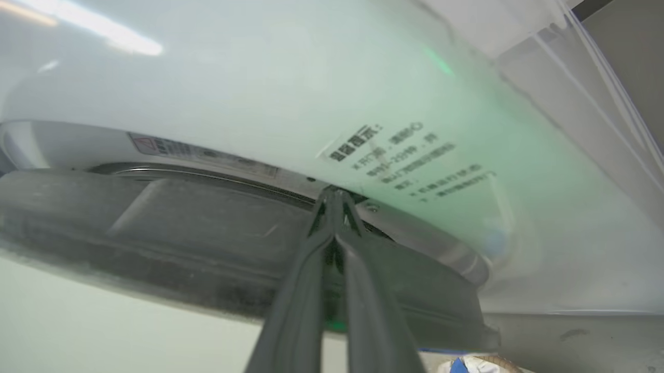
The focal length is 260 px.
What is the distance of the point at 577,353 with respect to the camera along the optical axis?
0.36 meters
